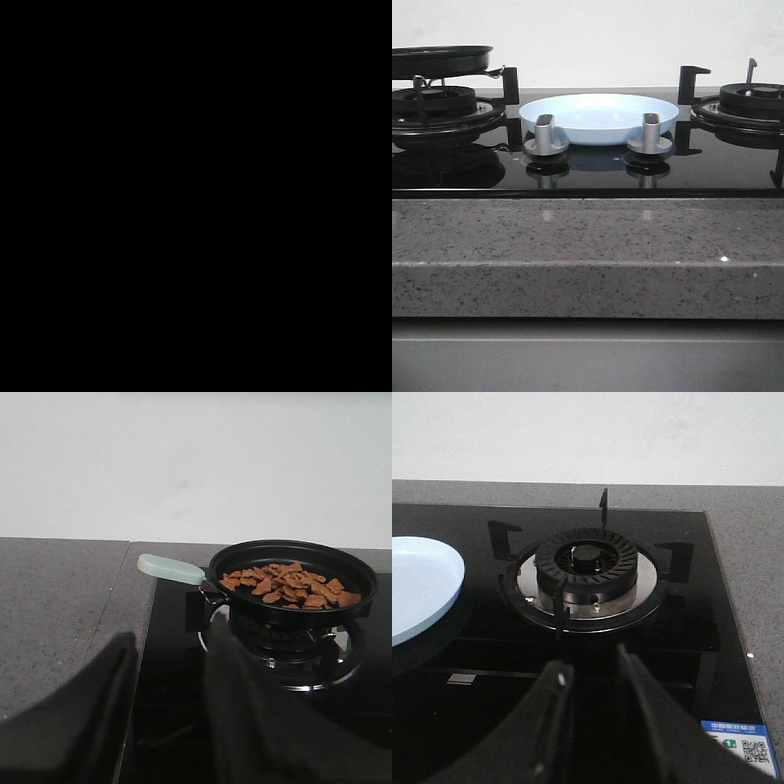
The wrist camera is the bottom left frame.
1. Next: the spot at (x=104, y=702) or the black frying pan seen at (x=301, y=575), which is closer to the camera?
The spot at (x=104, y=702).
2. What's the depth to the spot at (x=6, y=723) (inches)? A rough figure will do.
3in.
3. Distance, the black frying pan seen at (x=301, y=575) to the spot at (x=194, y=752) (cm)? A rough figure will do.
20cm.
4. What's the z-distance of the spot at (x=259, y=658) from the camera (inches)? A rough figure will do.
16in.
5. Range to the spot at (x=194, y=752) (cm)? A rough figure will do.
32cm.
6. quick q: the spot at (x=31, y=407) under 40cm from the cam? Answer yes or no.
No.
